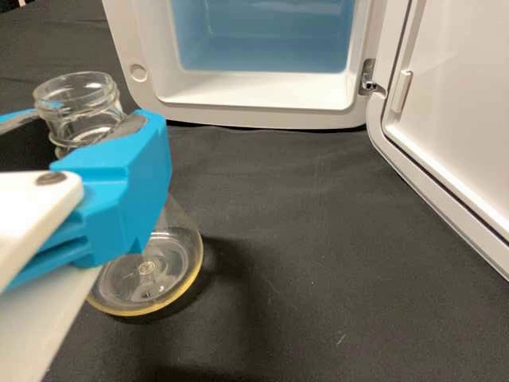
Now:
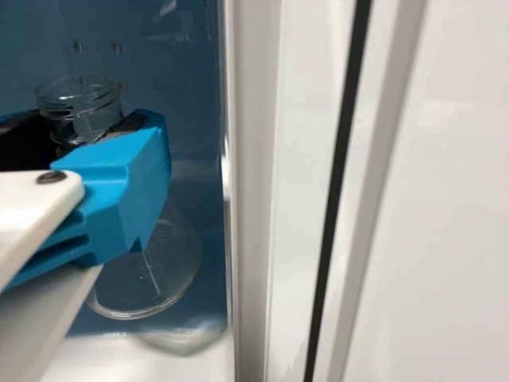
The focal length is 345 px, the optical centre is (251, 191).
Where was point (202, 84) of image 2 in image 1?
out of view
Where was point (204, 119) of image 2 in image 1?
out of view
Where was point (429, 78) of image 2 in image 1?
out of view
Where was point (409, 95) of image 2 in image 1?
out of view
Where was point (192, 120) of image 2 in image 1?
out of view
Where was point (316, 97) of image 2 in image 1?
out of view
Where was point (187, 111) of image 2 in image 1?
out of view
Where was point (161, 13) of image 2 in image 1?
out of view
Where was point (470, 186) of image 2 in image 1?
out of view
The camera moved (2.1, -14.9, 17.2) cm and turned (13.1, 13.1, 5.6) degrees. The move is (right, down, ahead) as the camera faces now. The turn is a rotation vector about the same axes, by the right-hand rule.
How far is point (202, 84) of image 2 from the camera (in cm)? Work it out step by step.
In image 1: out of view, so can't triangulate
Depth ≈ 30.3 cm
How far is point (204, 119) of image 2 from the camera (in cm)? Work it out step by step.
In image 1: out of view, so can't triangulate
Depth ≈ 31.9 cm
